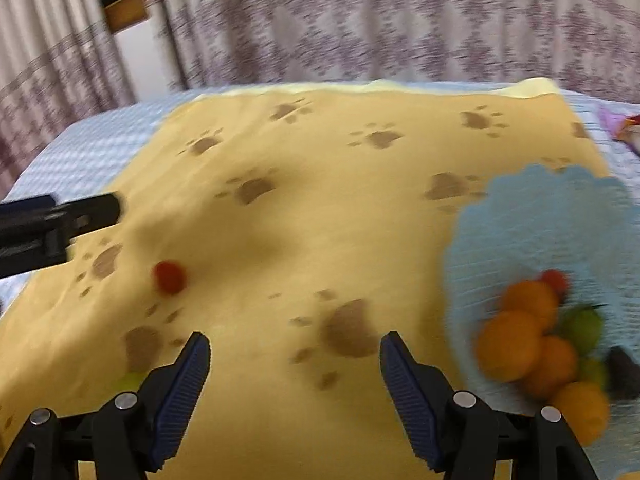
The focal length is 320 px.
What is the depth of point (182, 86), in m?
0.77
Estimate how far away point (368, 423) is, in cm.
15.2
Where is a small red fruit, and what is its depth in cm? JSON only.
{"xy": [168, 274], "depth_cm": 23.6}
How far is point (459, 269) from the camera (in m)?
0.16
